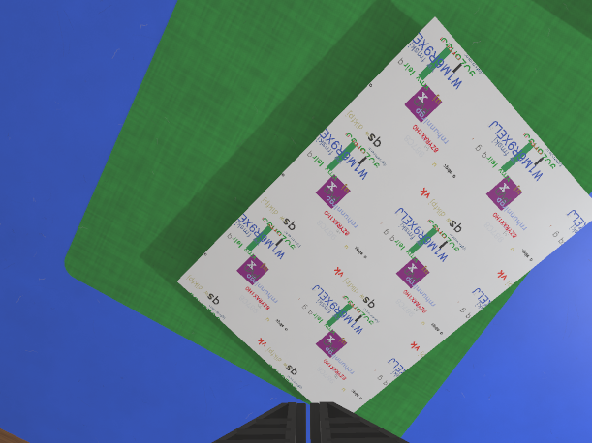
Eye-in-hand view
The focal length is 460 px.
Determine whether the gripper is lined up with the book to a tolerance of 1 inch.
Nope.
Could you work out the full three-part move from my fingertips to pixel (279, 65)? Use a full sentence.
Getting the fingertips onto pixel (279, 65) requires moving 0.7 inches left, 4.1 inches up and 9.0 inches forward.
How far is it, along the gripper's heading, from the fingertips to the book? Use a full sentence.
To be level with the book, the gripper must still advance 7.8 inches.
Quick one: lateral offset from the jaws to pixel (208, 399)? Use a full sentence.
The arm's lateral step to align the jaws with pixel (208, 399) is 3.2 inches left.
